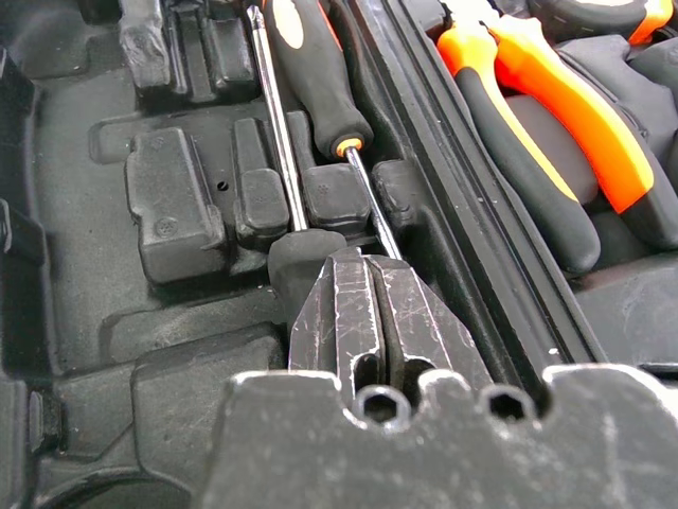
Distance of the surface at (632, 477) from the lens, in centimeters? The depth is 4.1 centimeters.
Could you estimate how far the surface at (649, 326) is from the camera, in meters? 0.111 meters.
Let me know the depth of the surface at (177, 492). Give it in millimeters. It's 93 millimeters away.
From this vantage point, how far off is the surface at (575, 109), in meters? It's 0.146 meters away.
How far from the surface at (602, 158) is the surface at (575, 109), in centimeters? It's about 2.0 centimeters.
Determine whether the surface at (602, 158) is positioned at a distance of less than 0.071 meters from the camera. No
